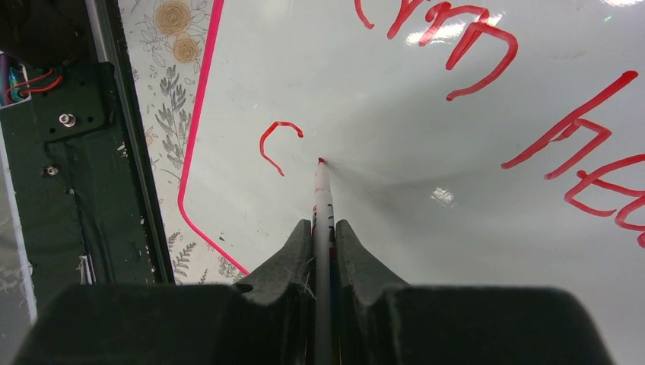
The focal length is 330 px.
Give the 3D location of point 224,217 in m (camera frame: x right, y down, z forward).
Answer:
(-0.085, 0.026, 0.277)

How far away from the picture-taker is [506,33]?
0.126 meters

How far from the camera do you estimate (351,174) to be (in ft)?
0.630

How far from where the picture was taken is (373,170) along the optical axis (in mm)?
184

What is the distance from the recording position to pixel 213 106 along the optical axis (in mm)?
214

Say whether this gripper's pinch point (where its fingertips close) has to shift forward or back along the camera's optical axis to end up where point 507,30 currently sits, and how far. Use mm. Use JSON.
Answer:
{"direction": "back", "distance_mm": 24}

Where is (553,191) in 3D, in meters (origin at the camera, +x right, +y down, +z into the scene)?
(0.103, 0.002, 0.147)

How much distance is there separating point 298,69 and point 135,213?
25.7 centimetres

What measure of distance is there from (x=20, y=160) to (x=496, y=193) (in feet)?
1.434

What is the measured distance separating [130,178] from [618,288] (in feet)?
1.272

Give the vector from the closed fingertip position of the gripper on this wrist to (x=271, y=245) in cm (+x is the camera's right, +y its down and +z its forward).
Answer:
(-4.3, 2.9, 11.7)

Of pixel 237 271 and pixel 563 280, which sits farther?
pixel 237 271

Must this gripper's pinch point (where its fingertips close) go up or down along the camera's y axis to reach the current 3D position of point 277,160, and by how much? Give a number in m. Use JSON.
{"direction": "up", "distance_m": 0.035}

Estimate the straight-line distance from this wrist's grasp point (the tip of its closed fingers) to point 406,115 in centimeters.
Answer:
6.6

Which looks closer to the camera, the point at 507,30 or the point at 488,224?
the point at 507,30

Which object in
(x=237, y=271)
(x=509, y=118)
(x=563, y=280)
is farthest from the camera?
(x=237, y=271)

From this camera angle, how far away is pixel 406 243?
0.649 ft

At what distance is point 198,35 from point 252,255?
0.790ft

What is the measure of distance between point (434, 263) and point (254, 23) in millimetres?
168

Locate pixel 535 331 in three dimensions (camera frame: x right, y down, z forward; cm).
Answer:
(1.9, 1.3, 2.9)

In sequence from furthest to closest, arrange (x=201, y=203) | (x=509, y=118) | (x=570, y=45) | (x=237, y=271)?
(x=237, y=271) → (x=201, y=203) → (x=509, y=118) → (x=570, y=45)

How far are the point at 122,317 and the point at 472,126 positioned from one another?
6.01 inches

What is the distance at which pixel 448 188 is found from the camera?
0.169 meters

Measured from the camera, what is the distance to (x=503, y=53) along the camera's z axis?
130 millimetres

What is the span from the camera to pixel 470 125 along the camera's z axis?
0.150 meters

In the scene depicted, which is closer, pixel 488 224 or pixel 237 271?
pixel 488 224

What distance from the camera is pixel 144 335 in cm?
2.9
